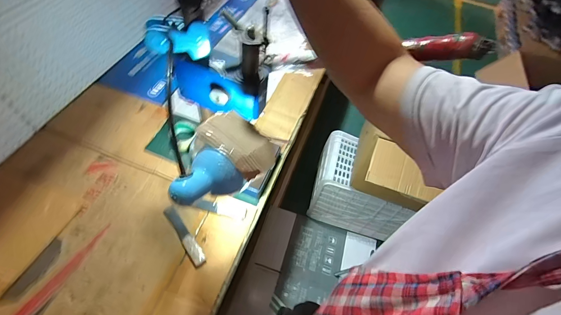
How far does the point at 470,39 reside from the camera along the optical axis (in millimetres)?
401

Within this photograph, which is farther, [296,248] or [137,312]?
[296,248]

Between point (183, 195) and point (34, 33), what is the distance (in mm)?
695

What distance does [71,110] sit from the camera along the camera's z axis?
91.0 cm

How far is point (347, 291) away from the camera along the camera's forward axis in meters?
0.25

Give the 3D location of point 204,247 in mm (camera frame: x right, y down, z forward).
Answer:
(-201, 239, 736)

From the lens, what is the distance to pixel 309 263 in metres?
1.42

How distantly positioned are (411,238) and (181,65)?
540 millimetres

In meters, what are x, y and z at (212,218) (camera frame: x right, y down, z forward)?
(-0.189, 0.169, 0.774)

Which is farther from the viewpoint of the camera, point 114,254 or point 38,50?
point 38,50

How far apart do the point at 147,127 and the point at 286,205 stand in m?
0.92

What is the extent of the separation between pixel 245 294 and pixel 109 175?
817 millimetres

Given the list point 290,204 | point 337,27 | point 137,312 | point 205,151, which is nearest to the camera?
point 337,27

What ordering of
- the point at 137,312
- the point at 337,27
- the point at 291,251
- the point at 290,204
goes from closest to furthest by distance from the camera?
the point at 337,27 < the point at 137,312 < the point at 291,251 < the point at 290,204

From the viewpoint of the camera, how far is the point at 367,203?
1235mm

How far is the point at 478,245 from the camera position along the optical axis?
184mm

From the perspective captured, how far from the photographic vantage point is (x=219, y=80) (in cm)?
56.5

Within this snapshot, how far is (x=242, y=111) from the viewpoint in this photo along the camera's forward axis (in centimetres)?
62.4

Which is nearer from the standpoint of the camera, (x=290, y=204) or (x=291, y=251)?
(x=291, y=251)

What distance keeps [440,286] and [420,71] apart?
0.21 m

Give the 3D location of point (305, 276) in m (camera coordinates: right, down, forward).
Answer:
(0.124, 0.589, 1.376)

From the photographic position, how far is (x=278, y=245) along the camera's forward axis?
1434 millimetres

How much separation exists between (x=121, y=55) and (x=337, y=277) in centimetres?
132.7
